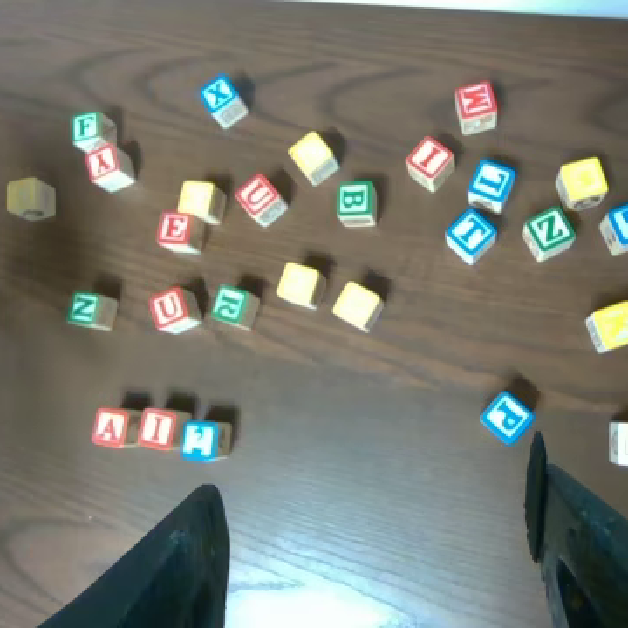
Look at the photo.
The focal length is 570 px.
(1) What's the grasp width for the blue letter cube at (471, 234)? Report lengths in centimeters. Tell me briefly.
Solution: About 3.6 cm, judging by the image.
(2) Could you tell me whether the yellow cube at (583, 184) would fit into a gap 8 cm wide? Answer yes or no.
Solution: yes
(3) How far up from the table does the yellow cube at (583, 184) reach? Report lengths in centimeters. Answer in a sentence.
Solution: It stands 3.2 cm high.
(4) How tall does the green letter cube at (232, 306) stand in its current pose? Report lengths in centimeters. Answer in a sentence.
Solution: It stands 3.2 cm high.
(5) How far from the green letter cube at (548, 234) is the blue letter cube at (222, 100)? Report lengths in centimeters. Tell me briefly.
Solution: roughly 31.7 cm
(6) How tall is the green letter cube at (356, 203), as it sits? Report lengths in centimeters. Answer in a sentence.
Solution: It stands 3.2 cm high.
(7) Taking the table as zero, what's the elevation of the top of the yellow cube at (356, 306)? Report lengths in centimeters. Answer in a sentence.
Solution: It reaches 3.2 cm.
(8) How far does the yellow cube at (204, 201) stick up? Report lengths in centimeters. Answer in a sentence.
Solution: I'd say 3.2 cm.
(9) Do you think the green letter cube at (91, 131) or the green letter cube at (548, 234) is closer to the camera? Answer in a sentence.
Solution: The green letter cube at (548, 234) is nearer the lens.
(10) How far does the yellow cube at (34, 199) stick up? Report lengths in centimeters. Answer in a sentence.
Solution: Its top is 3.4 cm up.
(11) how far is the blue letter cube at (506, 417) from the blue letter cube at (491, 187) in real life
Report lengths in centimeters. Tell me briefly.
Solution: ~18.5 cm
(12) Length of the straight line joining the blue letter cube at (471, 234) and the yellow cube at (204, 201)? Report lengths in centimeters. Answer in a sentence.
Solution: I get 23.8 cm.
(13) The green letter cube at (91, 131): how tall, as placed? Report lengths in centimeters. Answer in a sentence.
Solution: It's 3.2 cm tall.
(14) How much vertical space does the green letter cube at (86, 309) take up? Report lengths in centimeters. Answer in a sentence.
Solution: Its top is 3.1 cm up.
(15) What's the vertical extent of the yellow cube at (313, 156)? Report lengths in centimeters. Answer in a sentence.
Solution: It's 3.3 cm tall.
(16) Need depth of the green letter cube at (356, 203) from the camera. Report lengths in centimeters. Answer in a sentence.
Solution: It's roughly 48.0 cm from the lens.
